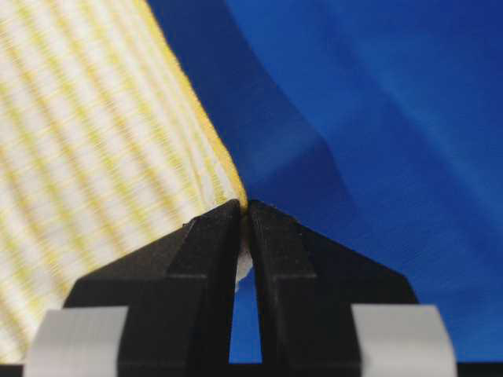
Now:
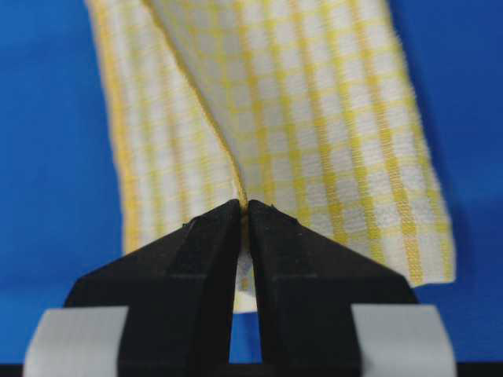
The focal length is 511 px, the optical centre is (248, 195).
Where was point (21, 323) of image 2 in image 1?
out of view
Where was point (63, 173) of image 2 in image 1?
out of view
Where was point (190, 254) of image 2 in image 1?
on the gripper
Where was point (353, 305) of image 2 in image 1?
on the gripper
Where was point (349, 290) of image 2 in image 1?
on the gripper
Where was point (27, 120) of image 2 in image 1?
out of view
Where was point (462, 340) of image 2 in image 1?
out of view
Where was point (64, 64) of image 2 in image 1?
out of view
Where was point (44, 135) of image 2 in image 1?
out of view
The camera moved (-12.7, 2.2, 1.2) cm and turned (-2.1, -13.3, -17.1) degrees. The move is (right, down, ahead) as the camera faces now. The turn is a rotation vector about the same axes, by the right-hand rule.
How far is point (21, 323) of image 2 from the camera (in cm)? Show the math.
In image 1: out of view, so can't triangulate
Depth ≈ 24.3 cm
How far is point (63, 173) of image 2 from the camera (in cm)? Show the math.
In image 1: out of view, so can't triangulate
Depth ≈ 25.5 cm
